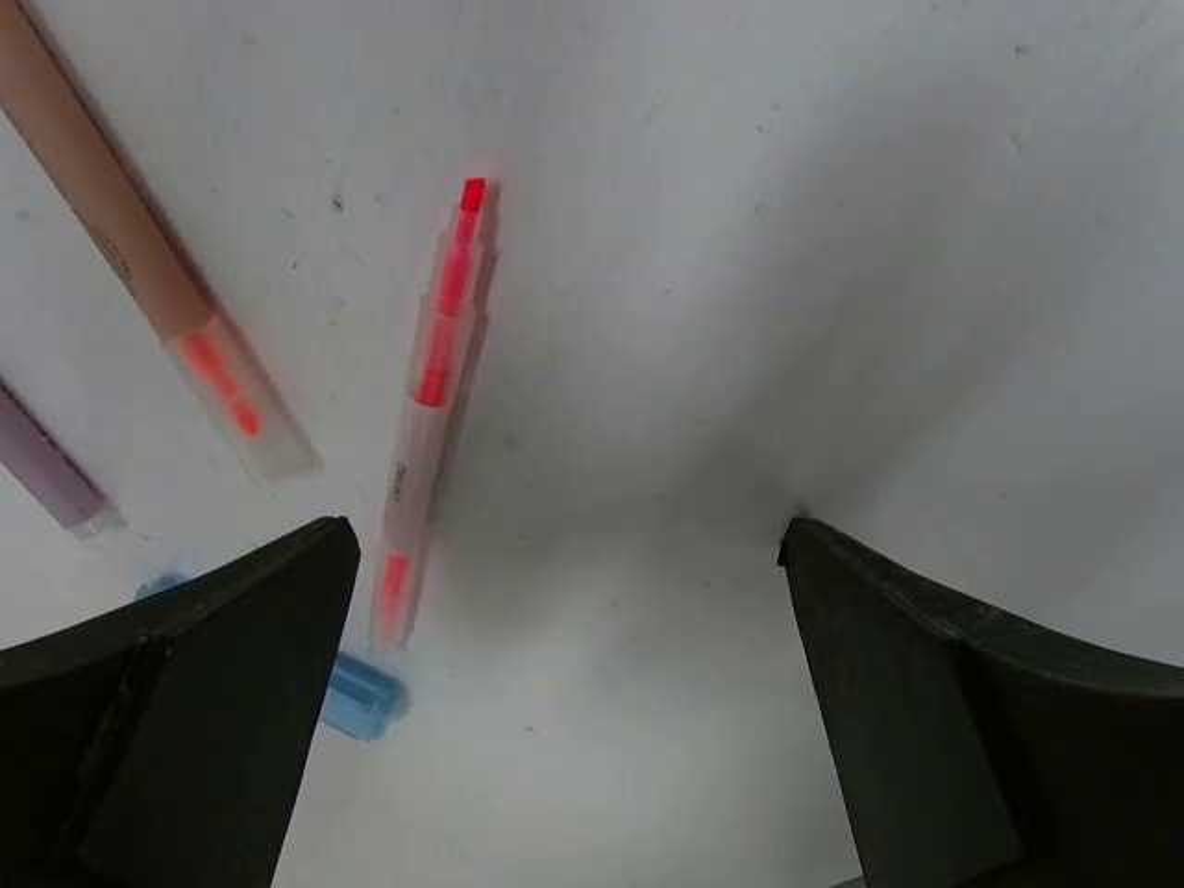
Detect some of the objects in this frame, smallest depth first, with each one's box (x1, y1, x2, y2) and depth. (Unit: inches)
1. orange marker: [0, 0, 314, 479]; 4.9 in
2. pink highlighter: [370, 178, 487, 653]; 5.1 in
3. purple marker: [0, 381, 122, 540]; 7.4 in
4. blue marker: [133, 572, 409, 742]; 8.5 in

